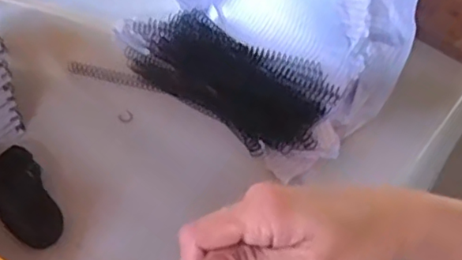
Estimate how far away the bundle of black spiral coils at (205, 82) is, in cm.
59.2
